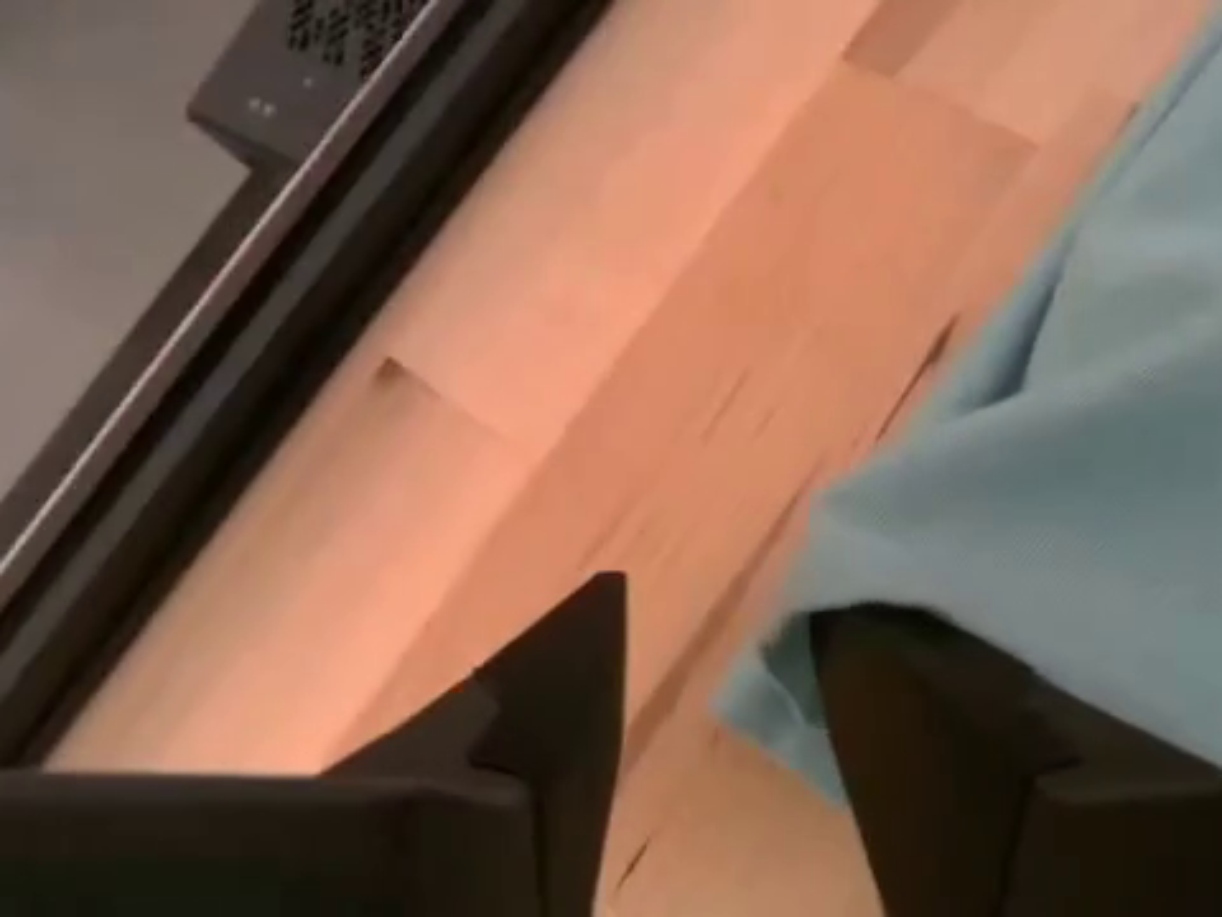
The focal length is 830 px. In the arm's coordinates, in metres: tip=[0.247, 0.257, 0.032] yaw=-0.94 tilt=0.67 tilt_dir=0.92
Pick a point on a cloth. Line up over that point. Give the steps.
Cloth: at (1159, 500)
Spot straight below the gripper: (760, 636)
Offset right in the image ≈ 0.062 m
Offset up in the image ≈ 0.017 m
Image right, in the arm's axes = (cos(yaw), sin(yaw)) = (cos(-0.94), sin(-0.94)) = (0.590, -0.808)
Image up, in the arm's axes = (-sin(yaw), cos(yaw)) = (0.808, 0.590)
Move = offset right · image right + offset up · image up = 0.062 · (0.590, -0.808) + 0.017 · (0.808, 0.590) = (0.050, -0.040) m
New position = tip + move = (0.247, 0.257) + (0.050, -0.040) = (0.297, 0.217) m
Distance to move = √(0.050² + (-0.040)²) = 0.064 m
Lined up before the move (within 0.02 m)? 0.064 ≥ 0.02, so no
